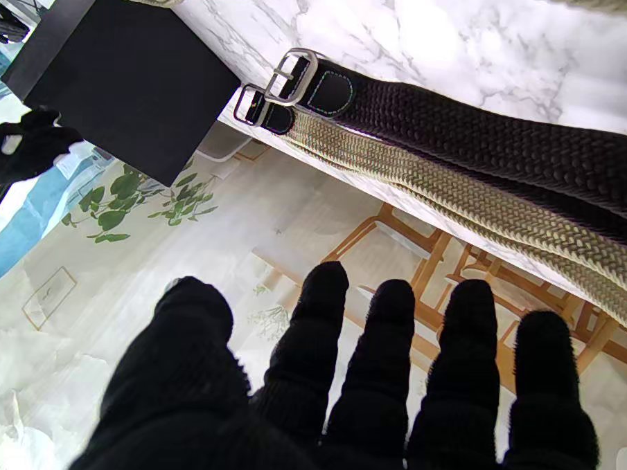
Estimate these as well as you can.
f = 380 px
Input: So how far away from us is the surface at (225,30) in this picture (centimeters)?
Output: 33.7 cm
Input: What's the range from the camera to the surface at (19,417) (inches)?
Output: 31.0 in
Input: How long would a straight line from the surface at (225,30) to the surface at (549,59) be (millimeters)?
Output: 275 mm
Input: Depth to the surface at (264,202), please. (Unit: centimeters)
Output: 81.8 cm
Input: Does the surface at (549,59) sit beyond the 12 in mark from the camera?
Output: nope
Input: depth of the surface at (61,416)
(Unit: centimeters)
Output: 76.0 cm
